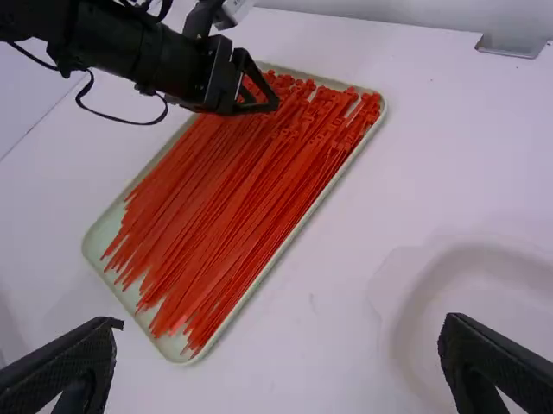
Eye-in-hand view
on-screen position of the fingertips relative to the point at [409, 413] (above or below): above
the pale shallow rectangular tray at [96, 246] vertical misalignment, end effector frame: down by 16.8 centimeters
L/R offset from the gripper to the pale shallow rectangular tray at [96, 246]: left by 24.6 centimeters
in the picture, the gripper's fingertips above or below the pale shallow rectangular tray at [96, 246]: below
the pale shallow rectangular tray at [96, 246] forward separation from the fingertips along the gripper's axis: 31.6 centimeters
